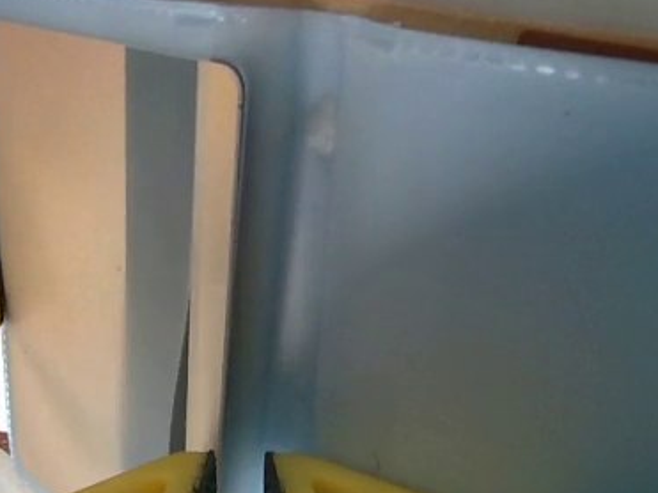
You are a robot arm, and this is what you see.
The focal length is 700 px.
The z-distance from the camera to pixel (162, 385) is 0.099 m.
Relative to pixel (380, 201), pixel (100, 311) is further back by 0.029 m.
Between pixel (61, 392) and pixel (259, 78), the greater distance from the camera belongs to pixel (61, 392).
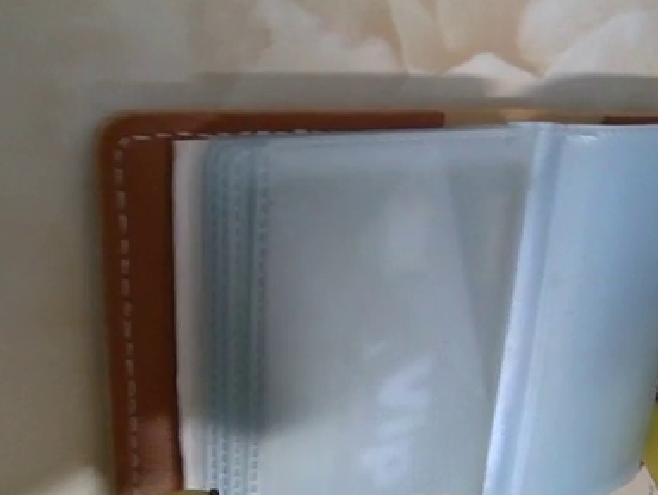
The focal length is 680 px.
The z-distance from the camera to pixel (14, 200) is 0.084 m.
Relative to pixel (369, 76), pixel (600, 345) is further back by 0.042 m.
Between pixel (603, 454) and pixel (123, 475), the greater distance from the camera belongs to pixel (603, 454).
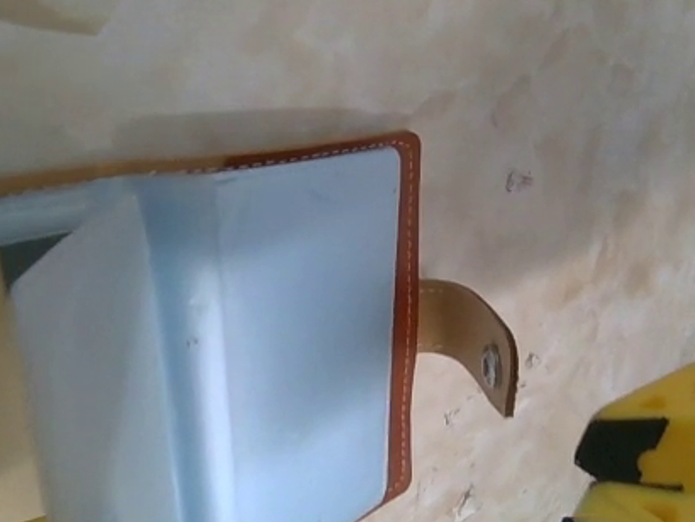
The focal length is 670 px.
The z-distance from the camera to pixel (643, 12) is 0.245 m.
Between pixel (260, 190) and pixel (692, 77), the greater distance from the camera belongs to pixel (692, 77).
